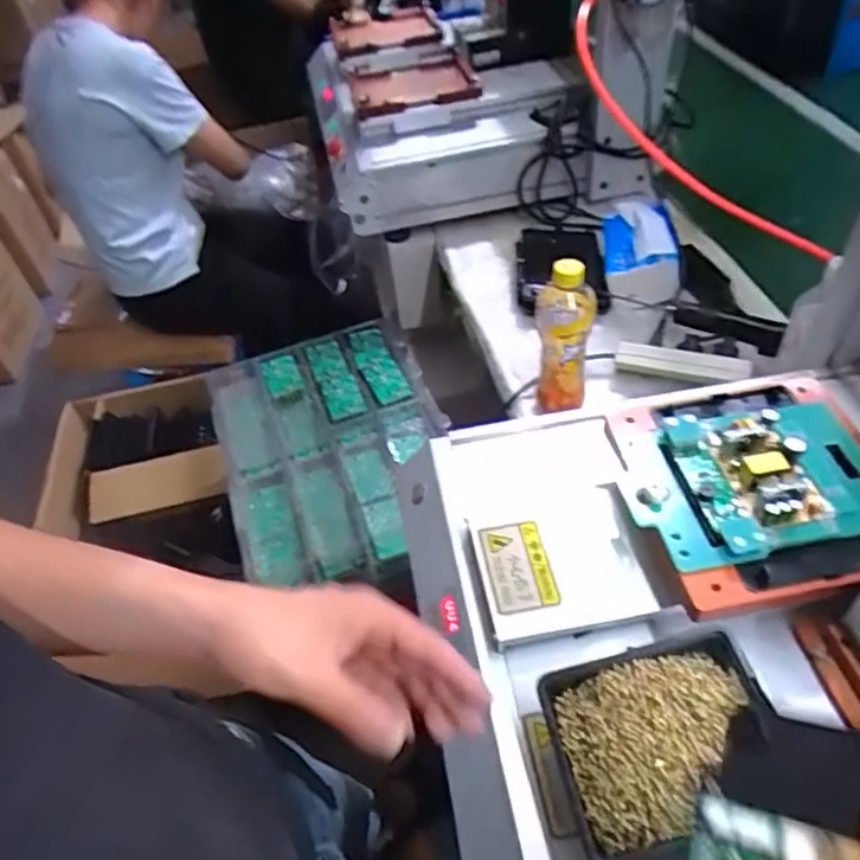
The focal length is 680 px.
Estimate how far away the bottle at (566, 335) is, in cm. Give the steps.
Edge pixels: (566, 258), (566, 411)
Physical size: about 18.6 cm
Apparent size = 411 - 258 = 153 px
Distance = focal length * physical size / apparent size = 680 * 18.6 / 153 = 82.7 cm
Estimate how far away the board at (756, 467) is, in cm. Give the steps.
Edge pixels: (740, 416), (785, 525)
Physical size: about 9.2 cm
Apparent size = sqrt((785 - 740)^2 + (525 - 416)^2) = 118 px
Distance = focal length * physical size / apparent size = 680 * 9.2 / 118 = 53.0 cm
